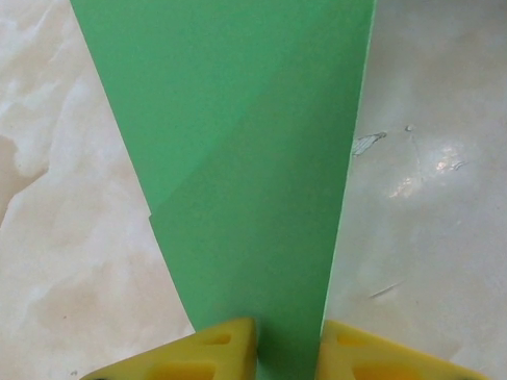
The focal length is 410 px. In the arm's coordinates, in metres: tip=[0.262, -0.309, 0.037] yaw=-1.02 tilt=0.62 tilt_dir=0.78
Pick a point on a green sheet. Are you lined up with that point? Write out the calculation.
Green sheet: pixel (228, 43)
Where the gripper would land if it went straight down: (285, 337)
Gap right in the picture ≈ -0.019 m
Gap up in the picture ≈ 0.081 m
Picture right, in the arm's axes = (cos(yaw), sin(yaw)) = (cos(-1.02), sin(-1.02)) = (0.523, -0.852)
Picture up, in the arm's axes = (-sin(yaw), cos(yaw)) = (0.852, 0.523)
Move = gap right × picture right + gap up × picture up = -0.019 × (0.523, -0.852) + 0.081 × (0.852, 0.523) = (0.059, 0.059) m
New position = tip + move = (0.262, -0.309) + (0.059, 0.059) = (0.321, -0.250) m
Distance to move = √(0.059² + 0.059²) = 0.083 m
Lined up (within 0.02 m)? 0.083 ≥ 0.02, so no
